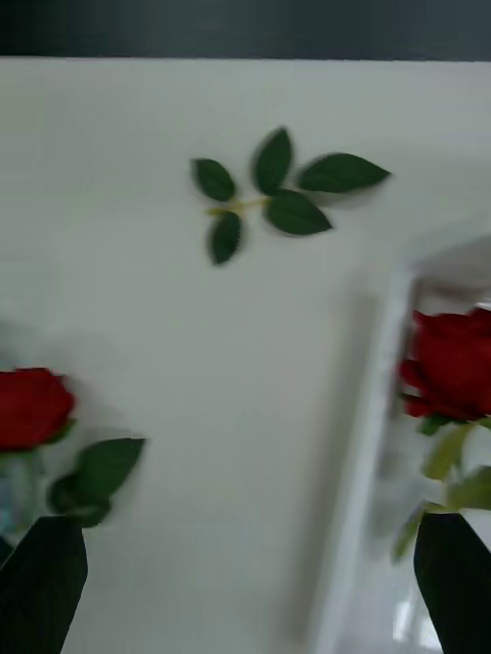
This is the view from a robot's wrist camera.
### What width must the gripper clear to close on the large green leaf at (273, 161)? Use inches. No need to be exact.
1 inch

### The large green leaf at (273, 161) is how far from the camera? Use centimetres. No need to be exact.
33 centimetres

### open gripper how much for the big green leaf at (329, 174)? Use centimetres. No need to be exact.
3 centimetres

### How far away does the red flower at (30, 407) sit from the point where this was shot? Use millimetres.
295 millimetres

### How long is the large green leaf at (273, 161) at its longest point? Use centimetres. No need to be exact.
5 centimetres

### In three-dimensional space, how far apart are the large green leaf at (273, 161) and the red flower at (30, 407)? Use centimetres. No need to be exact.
27 centimetres

